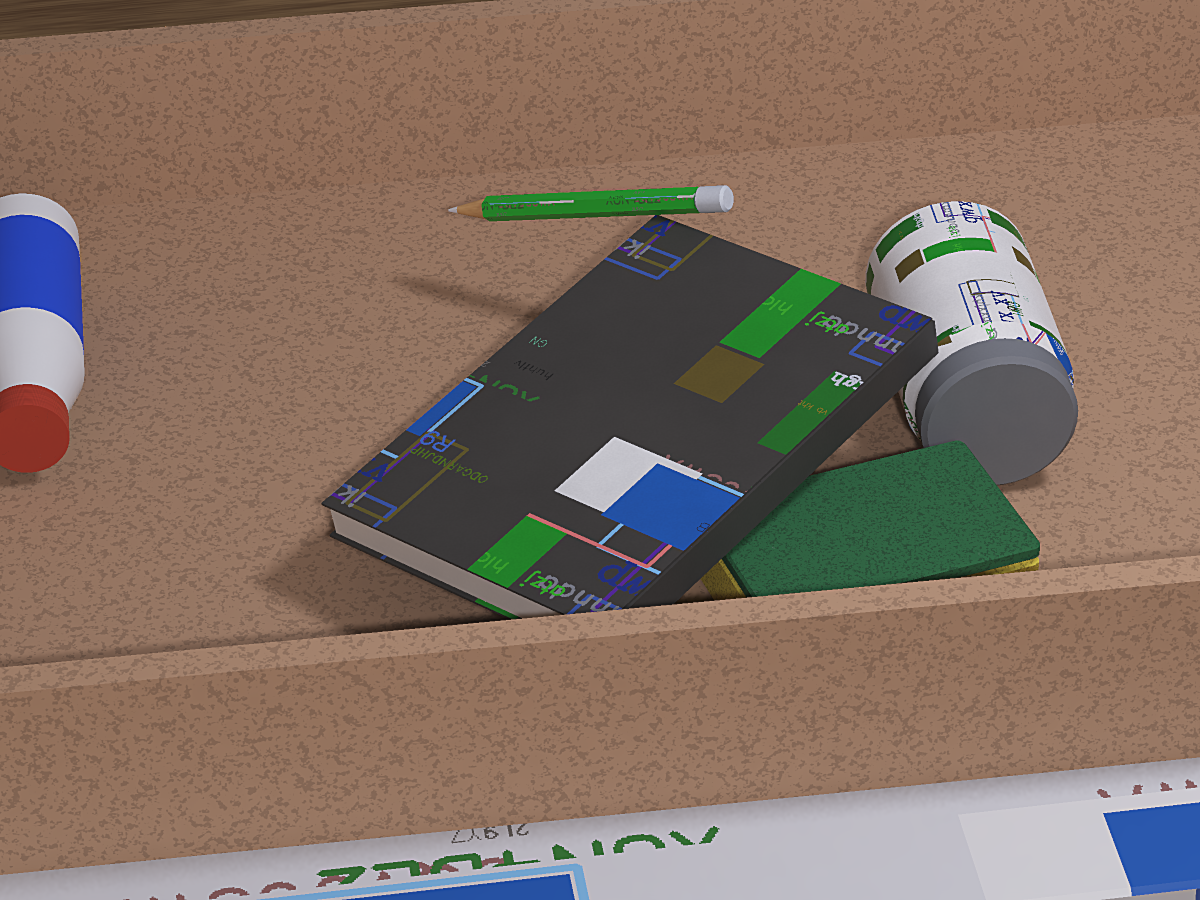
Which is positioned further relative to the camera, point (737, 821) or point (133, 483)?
point (133, 483)

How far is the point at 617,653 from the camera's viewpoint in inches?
49.95

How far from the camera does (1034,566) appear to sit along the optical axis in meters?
1.370

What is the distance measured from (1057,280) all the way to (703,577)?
0.234m

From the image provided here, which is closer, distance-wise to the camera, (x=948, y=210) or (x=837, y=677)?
(x=837, y=677)

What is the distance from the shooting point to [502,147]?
1.610 m

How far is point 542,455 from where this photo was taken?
4.544ft

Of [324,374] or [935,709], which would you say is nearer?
[935,709]

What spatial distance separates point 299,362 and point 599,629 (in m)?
0.285

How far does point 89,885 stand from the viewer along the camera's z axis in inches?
50.63

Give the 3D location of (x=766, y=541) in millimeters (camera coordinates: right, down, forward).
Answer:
(57, 31, 1370)

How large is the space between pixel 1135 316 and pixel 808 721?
30.2 centimetres

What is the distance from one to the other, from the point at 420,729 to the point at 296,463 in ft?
0.687

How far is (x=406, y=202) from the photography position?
1600 mm

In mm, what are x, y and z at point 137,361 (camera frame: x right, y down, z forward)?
(-174, -33, 1515)

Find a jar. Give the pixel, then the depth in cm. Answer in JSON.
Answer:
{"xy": [981, 338], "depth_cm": 141.7}

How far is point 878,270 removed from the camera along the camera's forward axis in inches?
58.24

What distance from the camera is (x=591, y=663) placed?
1.270 metres
